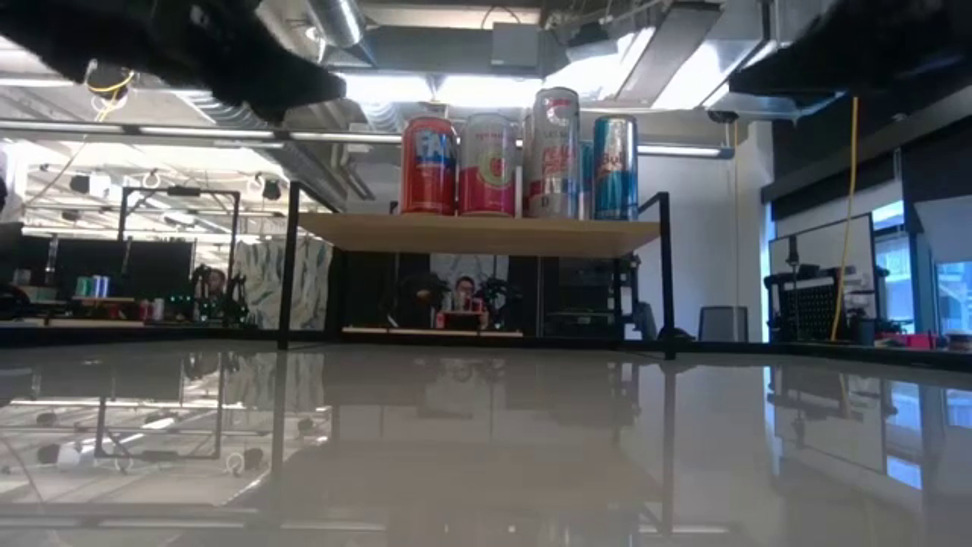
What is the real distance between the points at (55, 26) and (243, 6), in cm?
12.8
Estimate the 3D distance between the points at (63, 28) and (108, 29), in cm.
3.4
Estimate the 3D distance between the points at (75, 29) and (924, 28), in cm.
57.0
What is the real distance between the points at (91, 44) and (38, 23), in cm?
5.0
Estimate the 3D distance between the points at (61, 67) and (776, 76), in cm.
51.6
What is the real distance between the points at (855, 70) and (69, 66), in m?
0.556
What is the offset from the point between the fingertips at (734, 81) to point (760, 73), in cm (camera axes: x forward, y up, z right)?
-1.4, 0.0, 1.1
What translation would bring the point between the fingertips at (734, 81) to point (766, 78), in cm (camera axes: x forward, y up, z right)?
-1.5, -0.4, 1.5
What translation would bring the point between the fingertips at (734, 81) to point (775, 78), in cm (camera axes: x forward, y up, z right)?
-1.7, -0.4, 2.0
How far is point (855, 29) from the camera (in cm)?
30.9
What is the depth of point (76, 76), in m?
0.383
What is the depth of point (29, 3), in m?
0.357
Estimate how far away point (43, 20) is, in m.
0.371
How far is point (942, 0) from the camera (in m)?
0.251
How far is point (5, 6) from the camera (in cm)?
35.7
